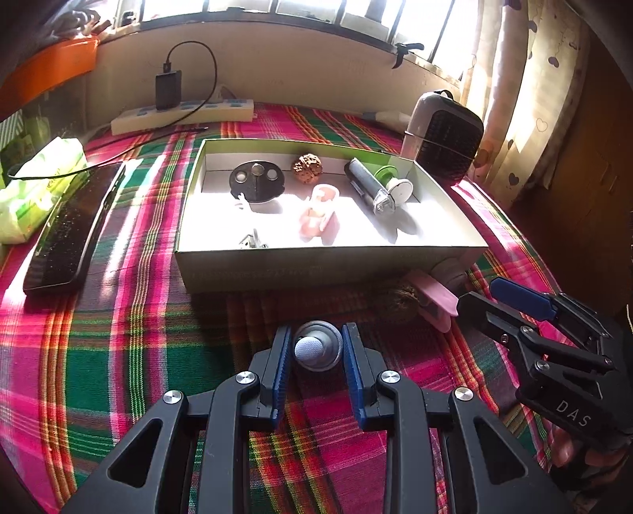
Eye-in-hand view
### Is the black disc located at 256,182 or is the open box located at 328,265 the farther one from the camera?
The black disc

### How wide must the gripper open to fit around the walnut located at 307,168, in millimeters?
28 mm

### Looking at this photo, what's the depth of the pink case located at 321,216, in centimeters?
18.5 cm

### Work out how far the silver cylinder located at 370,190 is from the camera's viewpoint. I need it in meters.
0.211 m

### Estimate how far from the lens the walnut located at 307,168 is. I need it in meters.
0.209 m

